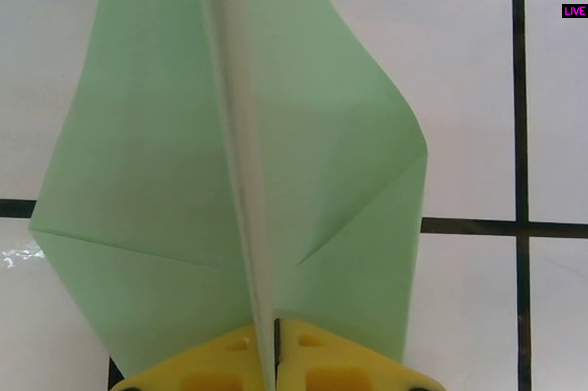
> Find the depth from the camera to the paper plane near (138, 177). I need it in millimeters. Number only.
92
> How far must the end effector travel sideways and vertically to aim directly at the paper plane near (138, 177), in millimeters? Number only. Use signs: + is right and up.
-30, 34
